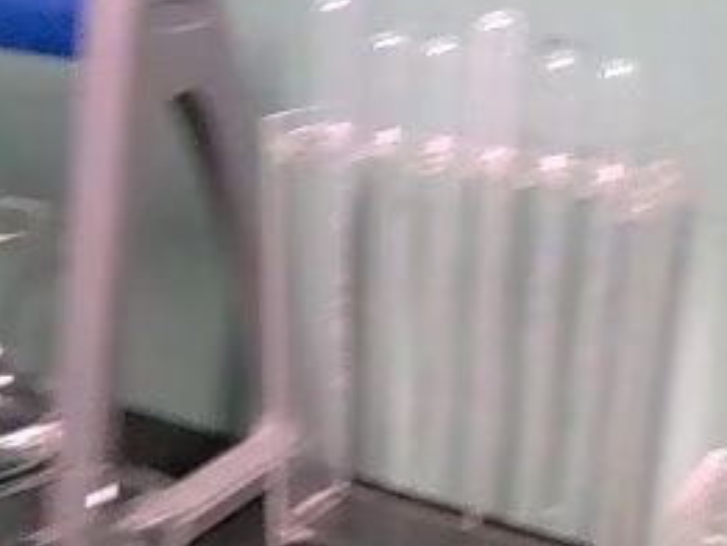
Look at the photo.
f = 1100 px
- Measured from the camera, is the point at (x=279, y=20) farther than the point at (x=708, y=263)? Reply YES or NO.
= YES.
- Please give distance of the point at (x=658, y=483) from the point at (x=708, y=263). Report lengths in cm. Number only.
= 10.2
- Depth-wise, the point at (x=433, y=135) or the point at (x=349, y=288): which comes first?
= point at (x=433, y=135)
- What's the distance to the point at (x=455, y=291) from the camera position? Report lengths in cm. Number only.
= 48.3
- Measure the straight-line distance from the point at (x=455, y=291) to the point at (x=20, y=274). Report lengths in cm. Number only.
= 19.9
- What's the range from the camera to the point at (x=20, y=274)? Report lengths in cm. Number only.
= 52.7
